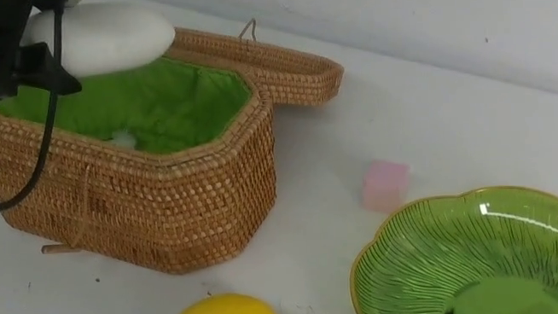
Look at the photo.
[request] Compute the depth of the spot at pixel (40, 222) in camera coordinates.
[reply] about 27.1 in
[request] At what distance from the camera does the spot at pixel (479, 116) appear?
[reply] about 33.6 in
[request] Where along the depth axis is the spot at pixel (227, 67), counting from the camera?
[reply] about 28.3 in
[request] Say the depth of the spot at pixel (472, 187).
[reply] about 29.9 in
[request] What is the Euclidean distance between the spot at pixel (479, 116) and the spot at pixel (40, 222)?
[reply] about 18.6 in
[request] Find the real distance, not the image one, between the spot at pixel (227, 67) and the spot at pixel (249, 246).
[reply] about 6.6 in
